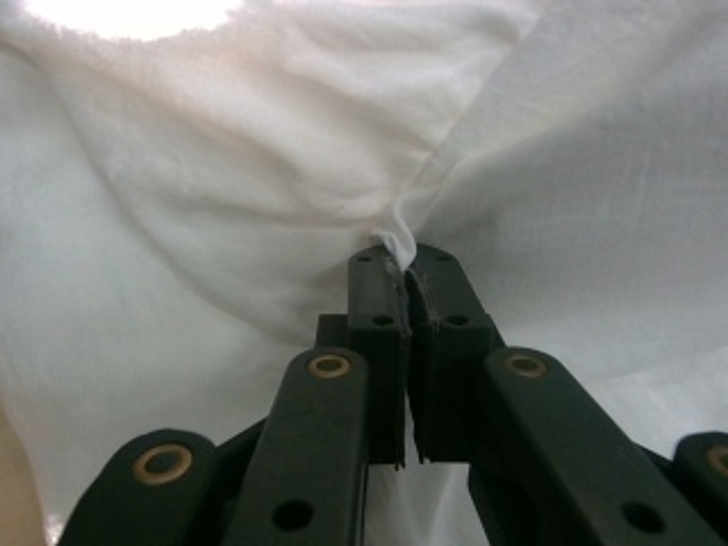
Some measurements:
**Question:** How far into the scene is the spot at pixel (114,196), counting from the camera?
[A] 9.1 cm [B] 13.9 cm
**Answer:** B

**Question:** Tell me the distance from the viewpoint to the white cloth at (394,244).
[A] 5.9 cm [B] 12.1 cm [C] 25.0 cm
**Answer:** B

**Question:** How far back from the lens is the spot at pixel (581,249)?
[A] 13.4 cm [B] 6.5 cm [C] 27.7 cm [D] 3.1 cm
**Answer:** A

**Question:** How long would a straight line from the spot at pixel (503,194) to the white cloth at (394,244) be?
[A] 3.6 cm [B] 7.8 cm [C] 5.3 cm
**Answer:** A

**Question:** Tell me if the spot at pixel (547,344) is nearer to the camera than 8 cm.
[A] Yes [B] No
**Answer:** B

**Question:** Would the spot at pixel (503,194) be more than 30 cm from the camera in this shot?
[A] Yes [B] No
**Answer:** B

